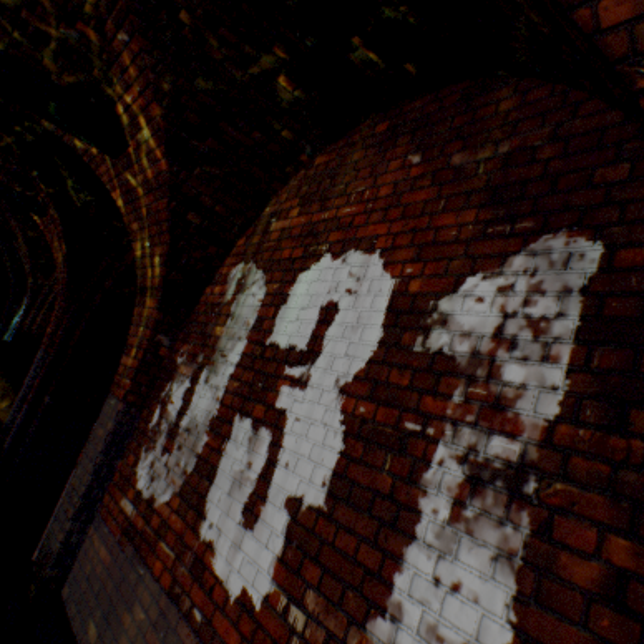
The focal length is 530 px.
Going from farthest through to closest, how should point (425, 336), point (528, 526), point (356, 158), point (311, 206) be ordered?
1. point (311, 206)
2. point (356, 158)
3. point (425, 336)
4. point (528, 526)

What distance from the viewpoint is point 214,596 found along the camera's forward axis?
9.48ft

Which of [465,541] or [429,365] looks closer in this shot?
[465,541]

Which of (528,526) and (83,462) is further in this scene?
(83,462)

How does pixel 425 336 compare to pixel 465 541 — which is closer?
pixel 465 541

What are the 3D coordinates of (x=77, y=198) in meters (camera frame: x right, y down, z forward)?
(-3.60, -1.85, 7.97)

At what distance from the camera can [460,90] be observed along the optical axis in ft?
9.69

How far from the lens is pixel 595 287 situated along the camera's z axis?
1820 mm

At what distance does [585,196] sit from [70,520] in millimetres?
4557

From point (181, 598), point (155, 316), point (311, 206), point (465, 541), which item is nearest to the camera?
point (465, 541)

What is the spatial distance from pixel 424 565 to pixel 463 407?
0.58 m

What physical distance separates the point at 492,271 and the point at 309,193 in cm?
208

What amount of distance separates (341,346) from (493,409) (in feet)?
3.55

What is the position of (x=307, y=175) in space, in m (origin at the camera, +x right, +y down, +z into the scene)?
(-0.10, -1.17, 4.15)

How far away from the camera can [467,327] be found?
87.5 inches

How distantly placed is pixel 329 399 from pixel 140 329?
2.81 meters

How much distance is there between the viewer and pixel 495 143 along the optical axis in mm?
2535

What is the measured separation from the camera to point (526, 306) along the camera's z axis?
202 cm

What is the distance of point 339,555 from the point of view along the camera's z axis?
90.7 inches

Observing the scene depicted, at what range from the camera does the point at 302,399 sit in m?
2.97

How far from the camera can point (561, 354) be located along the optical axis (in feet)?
6.00

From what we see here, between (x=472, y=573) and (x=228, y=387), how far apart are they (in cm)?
229

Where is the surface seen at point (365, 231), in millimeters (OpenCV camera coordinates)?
(270, -549, 3148)
